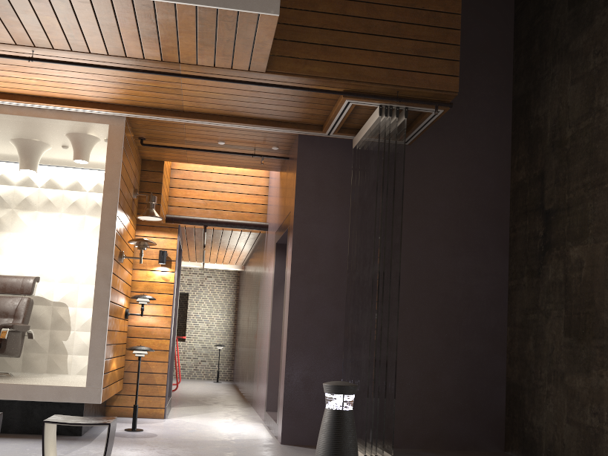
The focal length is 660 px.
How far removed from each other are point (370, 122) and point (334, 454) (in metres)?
2.84

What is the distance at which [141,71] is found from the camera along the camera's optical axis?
518 cm

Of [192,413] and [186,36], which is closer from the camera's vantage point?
[186,36]

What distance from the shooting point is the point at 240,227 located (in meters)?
9.15

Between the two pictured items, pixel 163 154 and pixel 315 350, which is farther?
pixel 163 154

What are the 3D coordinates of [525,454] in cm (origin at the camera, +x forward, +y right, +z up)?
(608, 208, -213)

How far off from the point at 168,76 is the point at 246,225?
410 cm

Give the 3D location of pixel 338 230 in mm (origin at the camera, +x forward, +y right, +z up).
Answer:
(6593, 341, -28)

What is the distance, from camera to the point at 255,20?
4.44m

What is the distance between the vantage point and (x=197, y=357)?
15.3 metres

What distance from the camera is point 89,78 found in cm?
556

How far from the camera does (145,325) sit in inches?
302

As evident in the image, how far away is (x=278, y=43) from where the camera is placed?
17.4 feet

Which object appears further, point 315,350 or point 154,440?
point 315,350

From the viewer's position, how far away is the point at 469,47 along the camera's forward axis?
7145 millimetres

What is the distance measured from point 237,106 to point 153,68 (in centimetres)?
96

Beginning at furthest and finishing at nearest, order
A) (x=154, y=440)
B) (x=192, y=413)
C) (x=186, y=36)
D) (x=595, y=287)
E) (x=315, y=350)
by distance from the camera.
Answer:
(x=192, y=413), (x=315, y=350), (x=154, y=440), (x=595, y=287), (x=186, y=36)

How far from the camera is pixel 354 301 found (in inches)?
233

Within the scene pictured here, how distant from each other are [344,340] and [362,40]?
8.81 feet

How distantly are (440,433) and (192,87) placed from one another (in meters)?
4.03

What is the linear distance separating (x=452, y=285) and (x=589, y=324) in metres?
1.61

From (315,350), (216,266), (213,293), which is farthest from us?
(213,293)

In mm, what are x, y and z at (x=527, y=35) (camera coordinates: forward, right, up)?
(6927, 2287, 1965)
